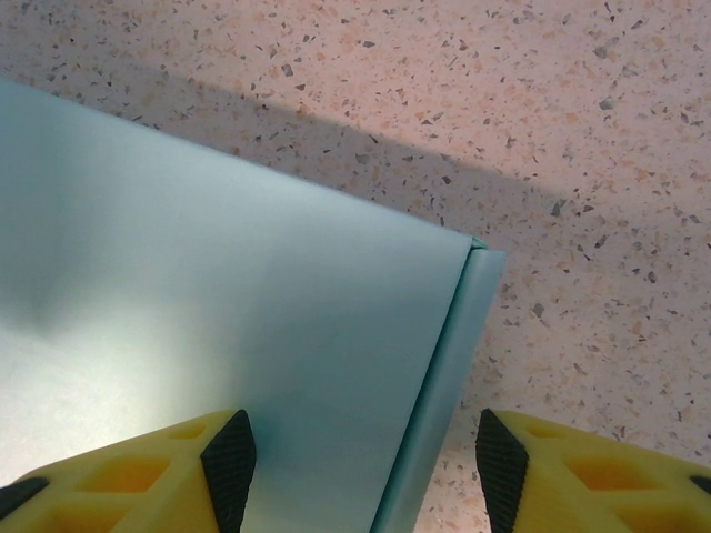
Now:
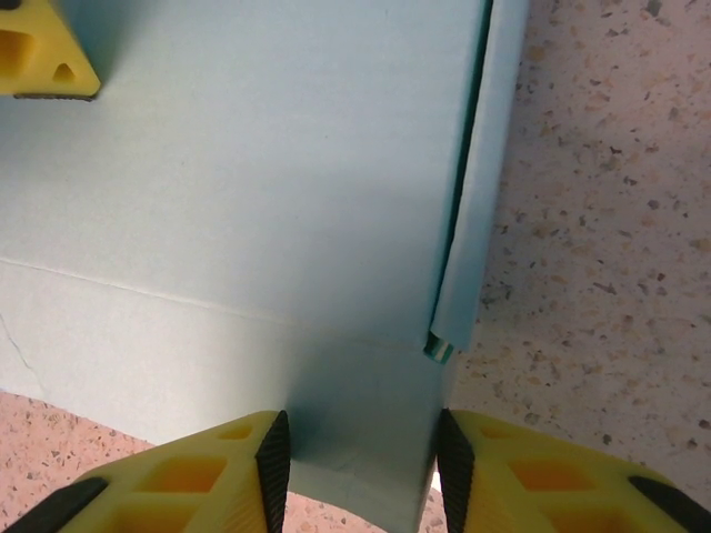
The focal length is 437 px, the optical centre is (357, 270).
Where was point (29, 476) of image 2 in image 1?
out of view
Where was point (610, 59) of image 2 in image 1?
[505, 343]
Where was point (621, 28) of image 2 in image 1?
[515, 320]
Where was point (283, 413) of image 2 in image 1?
on the gripper
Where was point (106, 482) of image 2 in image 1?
on the gripper
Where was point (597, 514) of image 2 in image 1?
on the gripper
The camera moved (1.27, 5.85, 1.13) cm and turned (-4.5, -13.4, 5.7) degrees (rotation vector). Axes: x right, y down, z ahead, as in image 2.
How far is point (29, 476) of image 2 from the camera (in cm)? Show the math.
Same point in image 1: out of view, so can't triangulate
Estimated depth ≈ 17.2 cm
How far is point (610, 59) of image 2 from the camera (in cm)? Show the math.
Same point in image 1: (505, 343)
Lens distortion: small
With the camera's turn undone = (505, 343) rotated by (4.5, 13.4, -5.7) degrees = (635, 292)
Disparity in y = 292 − 59 = 233 px
Pixels from centre = 292 − 270 = 22 px
Depth = (focal length × move down − pixels from centre × move ahead) / disparity = (437 × 5.85 − 22 × 1.13) / 233 = (2556.45 − 24.86) / 233 = 2531.59 / 233 = 10.9 cm
